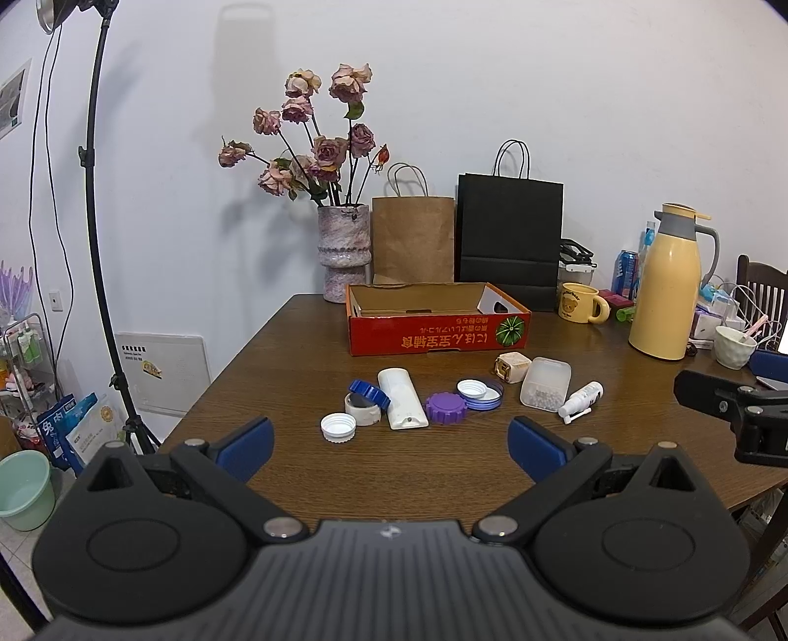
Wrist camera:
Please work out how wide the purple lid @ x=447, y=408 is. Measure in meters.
0.05 m
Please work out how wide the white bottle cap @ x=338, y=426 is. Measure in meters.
0.04 m
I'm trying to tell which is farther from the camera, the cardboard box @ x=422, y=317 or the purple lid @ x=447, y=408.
The cardboard box
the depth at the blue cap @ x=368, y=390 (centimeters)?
44 cm
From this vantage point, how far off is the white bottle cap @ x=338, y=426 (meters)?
0.41 m
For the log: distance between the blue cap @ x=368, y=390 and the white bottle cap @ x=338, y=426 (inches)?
2 in
